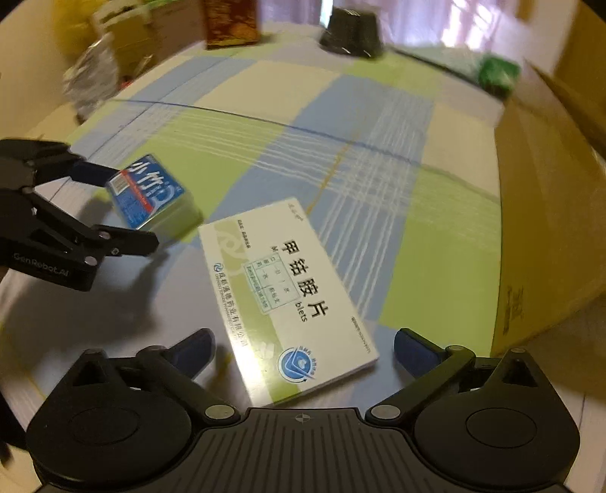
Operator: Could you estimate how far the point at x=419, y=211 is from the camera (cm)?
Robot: 22.6 centimeters.
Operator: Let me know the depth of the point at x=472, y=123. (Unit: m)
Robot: 0.315 meters.
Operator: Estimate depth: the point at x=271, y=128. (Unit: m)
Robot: 0.279 meters.
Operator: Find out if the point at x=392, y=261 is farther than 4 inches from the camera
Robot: Yep.
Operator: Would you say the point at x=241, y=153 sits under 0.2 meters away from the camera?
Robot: Nope.
